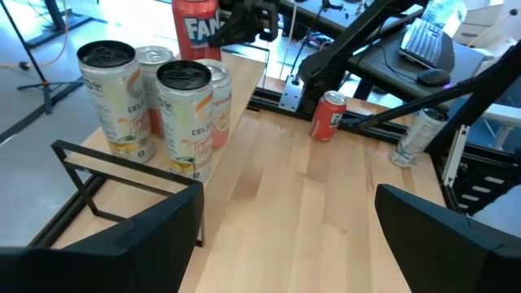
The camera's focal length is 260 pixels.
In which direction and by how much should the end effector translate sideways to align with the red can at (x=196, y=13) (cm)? Left 10.1 cm
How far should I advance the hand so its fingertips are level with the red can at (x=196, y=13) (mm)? Approximately 298 mm
